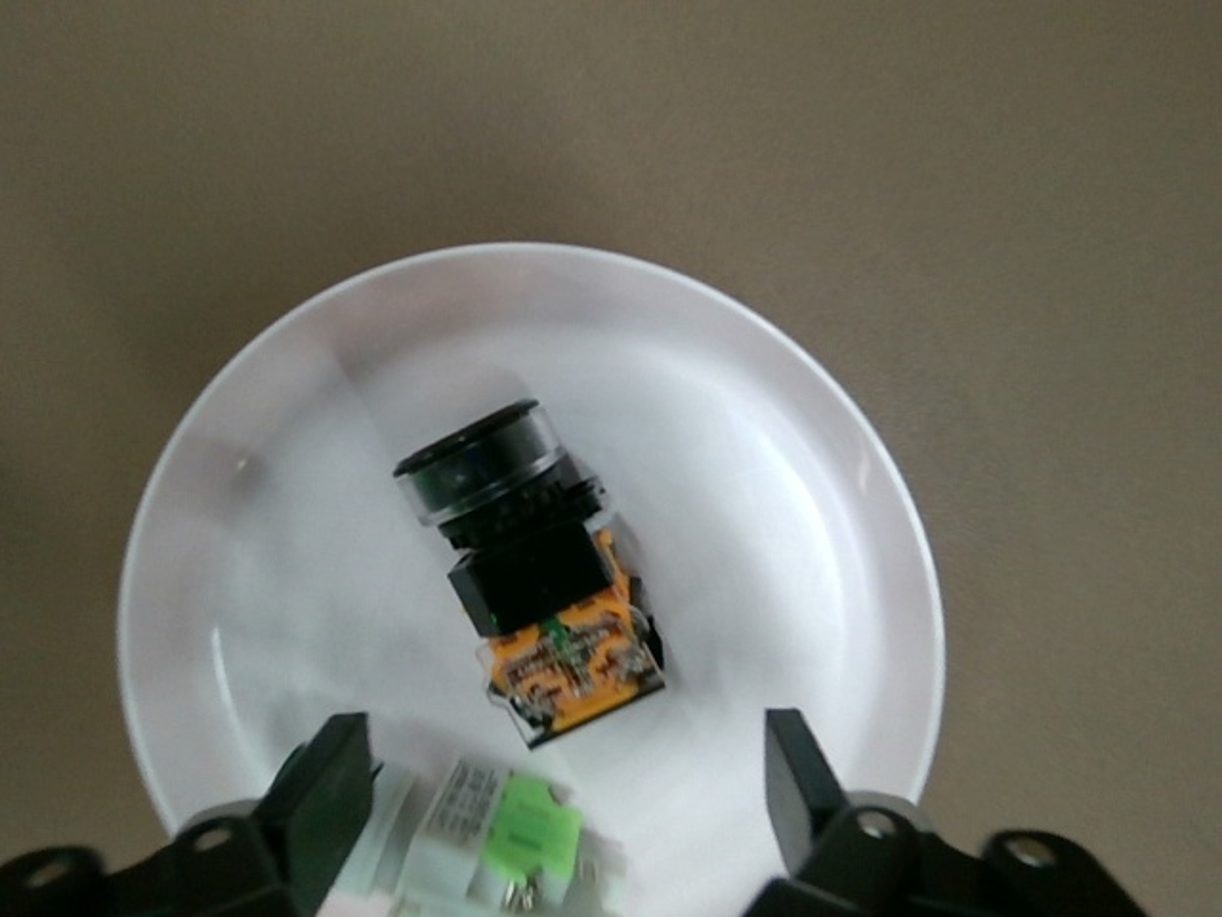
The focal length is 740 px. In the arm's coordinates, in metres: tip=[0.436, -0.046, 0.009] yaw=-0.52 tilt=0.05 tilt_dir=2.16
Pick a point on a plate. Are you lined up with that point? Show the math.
Plate: at (764, 423)
Spot straight below the gripper: (566, 730)
Offset right in the image ≈ 0.045 m
Offset up in the image ≈ 0.067 m
Image right, in the arm's axes = (cos(yaw), sin(yaw)) = (cos(-0.52), sin(-0.52)) = (0.868, -0.497)
Image up, in the arm's axes = (-sin(yaw), cos(yaw)) = (0.497, 0.868)
Move = offset right · image right + offset up · image up = 0.045 · (0.868, -0.497) + 0.067 · (0.497, 0.868) = (0.072, 0.036) m
New position = tip + move = (0.436, -0.046) + (0.072, 0.036) = (0.508, -0.010) m
Distance to move = √(0.072² + 0.036²) = 0.080 m
Lined up (within 0.02 m)? 0.080 ≥ 0.02, so no
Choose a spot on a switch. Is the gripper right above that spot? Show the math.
Switch: at (531, 570)
Spot straight below the gripper: (566, 730)
Offset right in the image ≈ -0.006 m
Offset up in the image ≈ 0.038 m
Image right, in the arm's axes = (cos(yaw), sin(yaw)) = (cos(-0.52), sin(-0.52)) = (0.868, -0.497)
Image up, in the arm's axes = (-sin(yaw), cos(yaw)) = (0.497, 0.868)
Move = offset right · image right + offset up · image up = -0.006 · (0.868, -0.497) + 0.038 · (0.497, 0.868) = (0.014, 0.036) m
New position = tip + move = (0.436, -0.046) + (0.014, 0.036) = (0.450, -0.010) m
Distance to move = √(0.014² + 0.036²) = 0.039 m
Lined up (within 0.02 m)? 0.039 ≥ 0.02, so no
